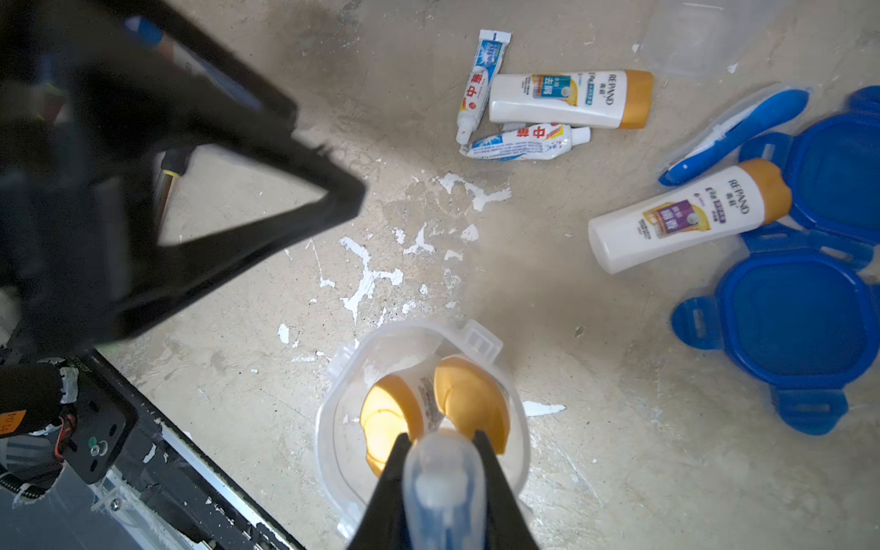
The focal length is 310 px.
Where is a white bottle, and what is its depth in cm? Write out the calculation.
Position in the image: (738, 199)
Edge pixels: (679, 187), (698, 242)
Size in the image = √((698 − 679)² + (242 − 187)²) = 58 px
Real size ≈ 3.7 cm
Distance = focal length × real size / size in the image = 310 × 3.7 / 58 = 19.8 cm
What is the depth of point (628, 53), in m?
0.26
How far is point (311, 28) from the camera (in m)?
0.34
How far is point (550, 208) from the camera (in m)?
0.25
